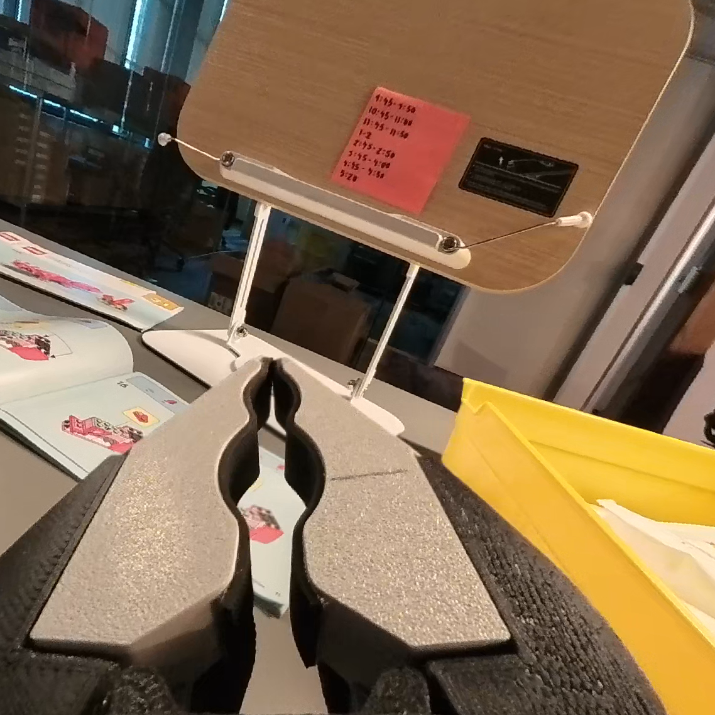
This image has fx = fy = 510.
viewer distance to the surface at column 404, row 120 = 419 mm
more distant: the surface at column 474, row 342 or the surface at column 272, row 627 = the surface at column 474, row 342
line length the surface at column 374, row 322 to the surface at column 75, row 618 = 4068 mm
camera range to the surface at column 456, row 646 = 64 mm
